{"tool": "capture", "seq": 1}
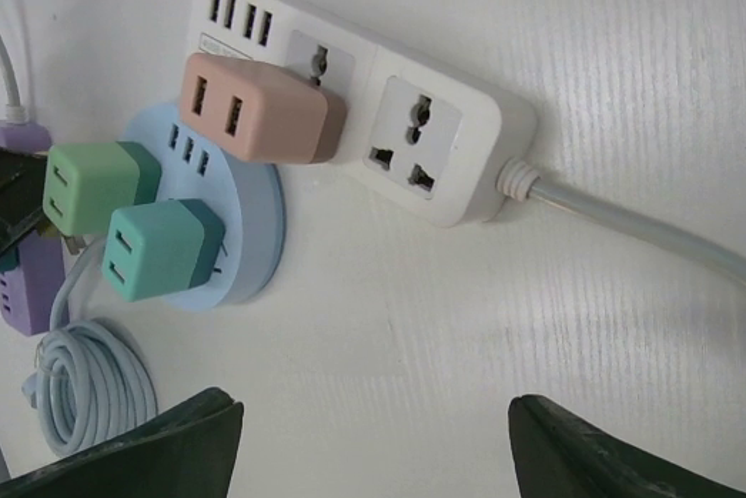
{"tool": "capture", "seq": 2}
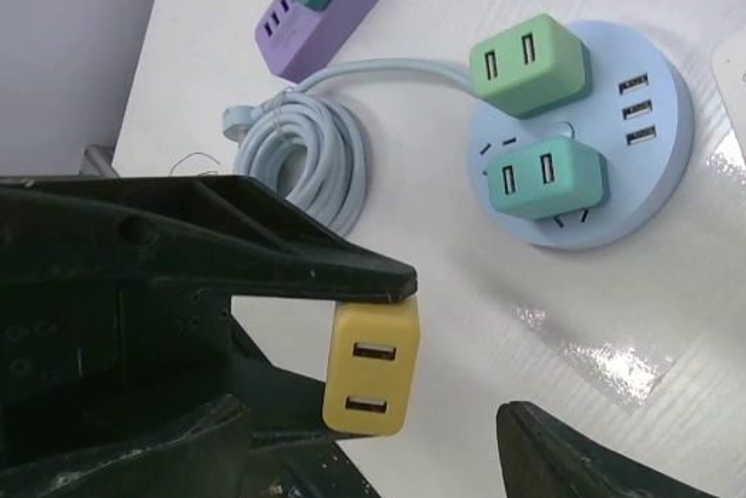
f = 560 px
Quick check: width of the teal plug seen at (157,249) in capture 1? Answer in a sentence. A grasp on the teal plug seen at (157,249) in capture 1 requires a jaw opening of about 0.054 m.
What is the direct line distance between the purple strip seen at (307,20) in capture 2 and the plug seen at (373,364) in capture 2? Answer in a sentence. The distance from the purple strip seen at (307,20) in capture 2 to the plug seen at (373,364) in capture 2 is 0.310 m.
